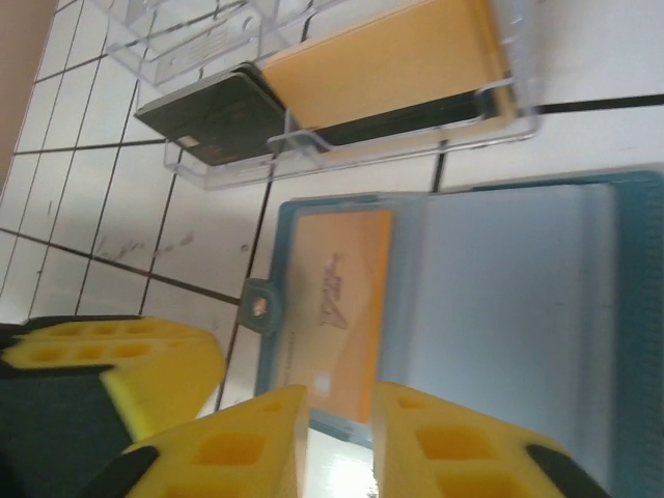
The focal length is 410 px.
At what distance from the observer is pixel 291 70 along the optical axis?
161mm

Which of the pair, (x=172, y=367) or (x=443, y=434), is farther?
(x=172, y=367)

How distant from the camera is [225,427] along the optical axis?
0.070 metres

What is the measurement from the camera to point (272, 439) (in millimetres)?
66

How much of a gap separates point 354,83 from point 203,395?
12.6 centimetres

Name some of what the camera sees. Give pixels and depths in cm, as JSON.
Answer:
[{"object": "orange card", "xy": [384, 62], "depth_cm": 14.5}, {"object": "dark card", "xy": [213, 115], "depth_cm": 20.2}]

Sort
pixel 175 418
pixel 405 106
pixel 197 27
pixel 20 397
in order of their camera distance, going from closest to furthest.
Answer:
pixel 20 397, pixel 175 418, pixel 405 106, pixel 197 27

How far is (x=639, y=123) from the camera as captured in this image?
0.130 metres

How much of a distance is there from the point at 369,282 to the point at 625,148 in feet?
0.323

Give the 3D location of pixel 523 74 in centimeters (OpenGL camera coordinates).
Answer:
(7.0, 6.5, -14.7)

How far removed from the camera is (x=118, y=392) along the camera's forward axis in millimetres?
116

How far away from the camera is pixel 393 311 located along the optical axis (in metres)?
0.157

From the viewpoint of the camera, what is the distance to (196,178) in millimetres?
273

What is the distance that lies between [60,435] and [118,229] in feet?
0.794

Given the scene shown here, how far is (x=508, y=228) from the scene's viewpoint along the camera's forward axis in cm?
13.7

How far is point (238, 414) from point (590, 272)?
107mm

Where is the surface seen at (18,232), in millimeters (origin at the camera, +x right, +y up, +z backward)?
(-364, 24, -471)
